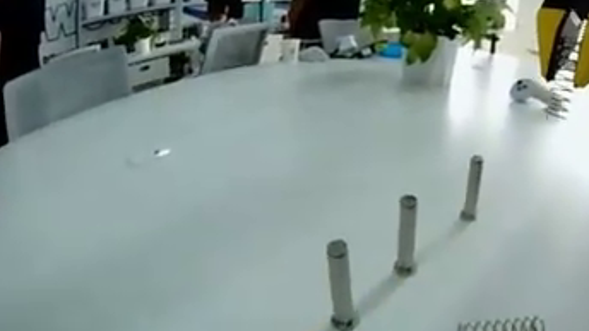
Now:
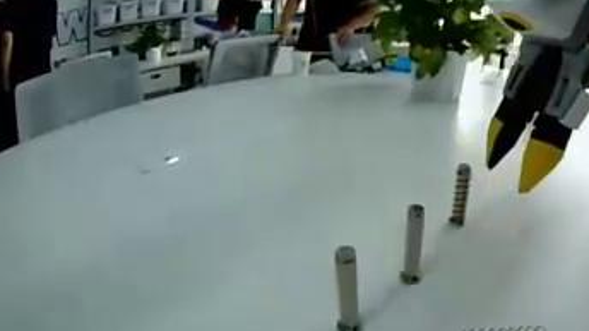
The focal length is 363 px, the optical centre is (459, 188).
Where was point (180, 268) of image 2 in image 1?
[172, 266]
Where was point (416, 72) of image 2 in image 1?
[407, 58]
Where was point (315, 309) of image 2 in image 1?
[309, 305]
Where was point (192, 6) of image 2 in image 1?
out of view
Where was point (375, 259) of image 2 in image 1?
[369, 253]
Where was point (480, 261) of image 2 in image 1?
[474, 252]
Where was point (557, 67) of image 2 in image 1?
moved
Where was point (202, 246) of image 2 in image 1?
[194, 242]
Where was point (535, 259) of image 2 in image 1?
[529, 249]
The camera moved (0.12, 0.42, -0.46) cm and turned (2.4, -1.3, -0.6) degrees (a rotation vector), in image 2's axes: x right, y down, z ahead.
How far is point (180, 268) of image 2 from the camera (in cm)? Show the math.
In image 1: (172, 266)
Lens distortion: too large to triangulate
Depth ≈ 22.1 cm
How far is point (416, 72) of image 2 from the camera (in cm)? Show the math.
In image 1: (407, 58)
Lens distortion: too large to triangulate
Depth ≈ 85.0 cm
